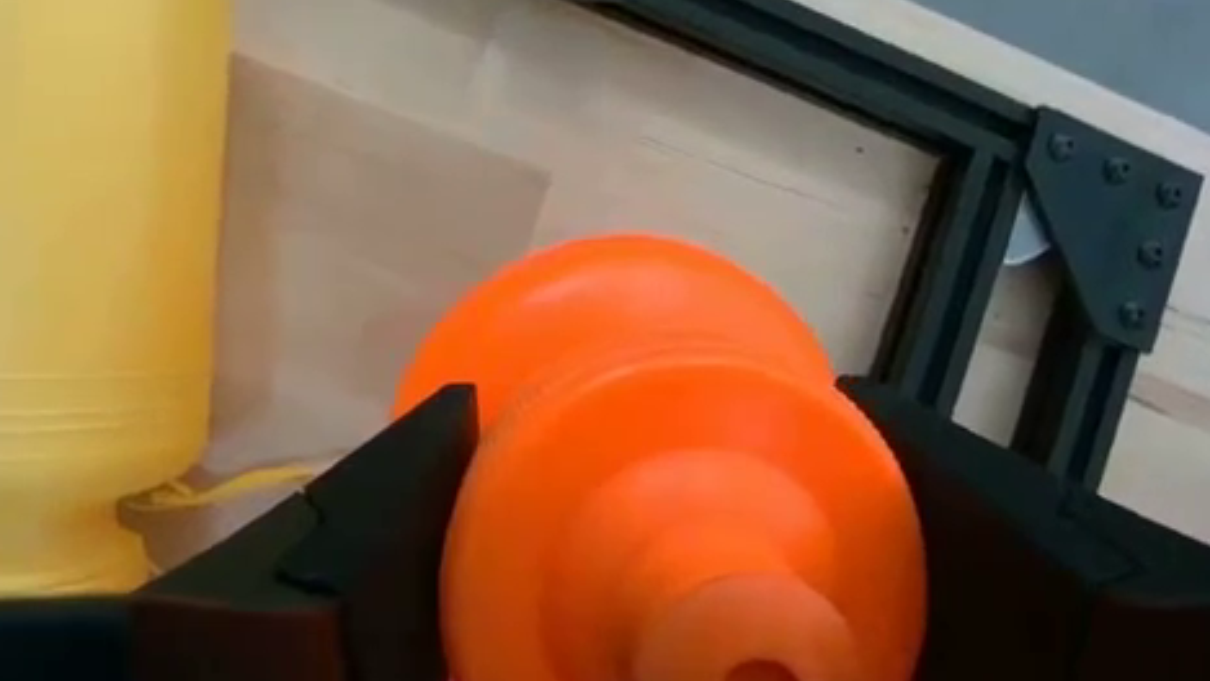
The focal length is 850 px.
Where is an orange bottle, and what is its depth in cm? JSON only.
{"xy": [684, 566], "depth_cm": 6.7}
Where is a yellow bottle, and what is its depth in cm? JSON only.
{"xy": [42, 192], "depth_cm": 17.2}
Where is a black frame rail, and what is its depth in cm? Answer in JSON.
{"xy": [1113, 197], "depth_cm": 25.7}
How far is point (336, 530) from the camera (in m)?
0.068
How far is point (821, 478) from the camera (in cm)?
7.7
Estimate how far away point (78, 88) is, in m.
0.174
